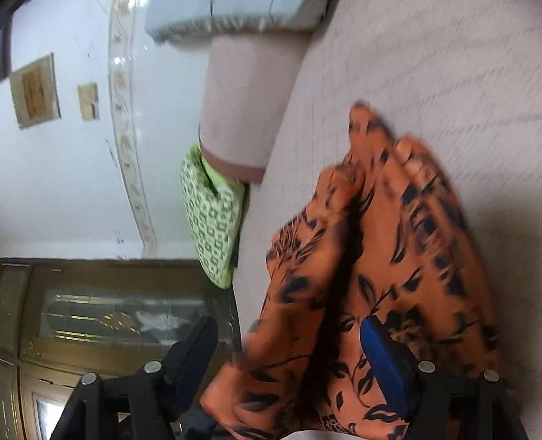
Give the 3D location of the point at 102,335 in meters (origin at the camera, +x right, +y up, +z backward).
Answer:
(-1.081, -0.671, -1.121)

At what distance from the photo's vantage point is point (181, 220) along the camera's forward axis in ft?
4.330

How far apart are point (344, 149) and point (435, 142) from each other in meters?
0.131

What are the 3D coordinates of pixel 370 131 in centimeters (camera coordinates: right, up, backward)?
(8.5, 7.9, -18.8)

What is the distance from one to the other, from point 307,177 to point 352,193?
6.93 inches

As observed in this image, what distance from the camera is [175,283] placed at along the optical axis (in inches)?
57.20

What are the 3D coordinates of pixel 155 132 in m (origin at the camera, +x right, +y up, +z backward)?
(-0.478, 0.375, -0.881)

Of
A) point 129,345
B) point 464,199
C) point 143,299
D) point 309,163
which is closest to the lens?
point 464,199

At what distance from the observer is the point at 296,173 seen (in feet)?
1.351

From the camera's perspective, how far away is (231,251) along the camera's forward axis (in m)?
0.879

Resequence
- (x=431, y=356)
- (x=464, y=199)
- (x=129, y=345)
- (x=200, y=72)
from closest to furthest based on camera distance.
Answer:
(x=431, y=356), (x=464, y=199), (x=200, y=72), (x=129, y=345)

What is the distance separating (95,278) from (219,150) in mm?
1380

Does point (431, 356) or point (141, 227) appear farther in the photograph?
point (141, 227)

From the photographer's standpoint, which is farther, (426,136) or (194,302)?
(194,302)

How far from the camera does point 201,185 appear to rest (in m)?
0.850

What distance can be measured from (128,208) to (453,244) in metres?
1.395

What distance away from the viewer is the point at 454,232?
0.106 m

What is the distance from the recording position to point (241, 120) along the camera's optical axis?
0.569 m

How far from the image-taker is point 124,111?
0.766 m

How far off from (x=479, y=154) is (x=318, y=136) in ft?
0.815

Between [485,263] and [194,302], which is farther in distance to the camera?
[194,302]

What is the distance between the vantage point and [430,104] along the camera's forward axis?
133 mm

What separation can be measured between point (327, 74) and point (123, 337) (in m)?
1.591
